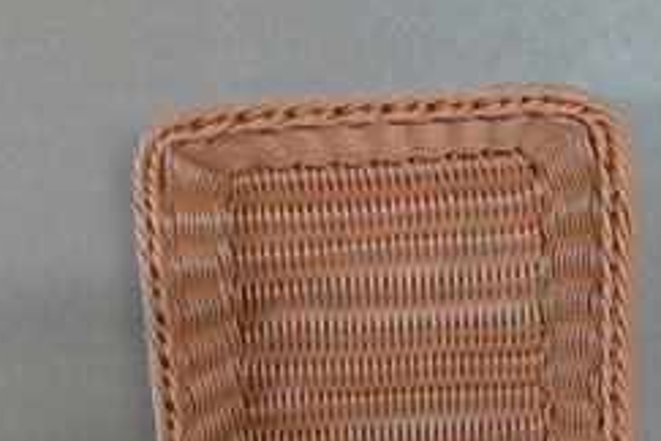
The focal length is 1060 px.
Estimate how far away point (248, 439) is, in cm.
59.9
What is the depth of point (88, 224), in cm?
57.7
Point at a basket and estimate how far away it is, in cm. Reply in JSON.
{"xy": [384, 281], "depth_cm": 58.4}
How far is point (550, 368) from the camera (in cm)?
58.8
